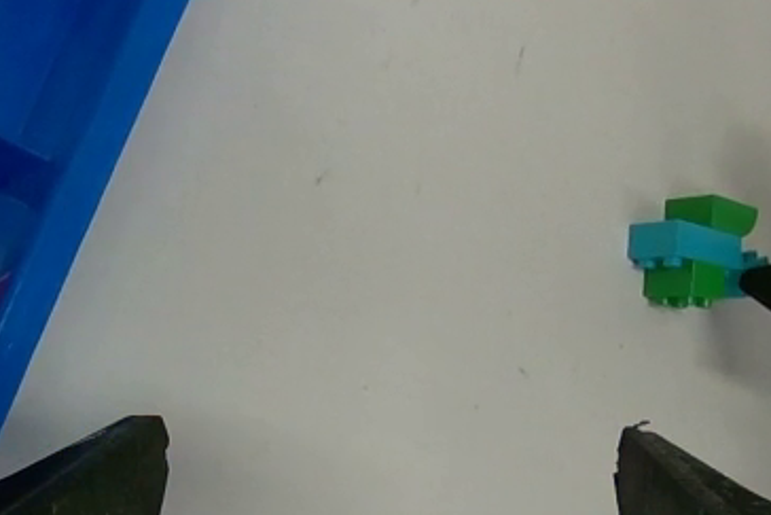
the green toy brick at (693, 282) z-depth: 445 mm
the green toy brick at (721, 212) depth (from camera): 467 mm
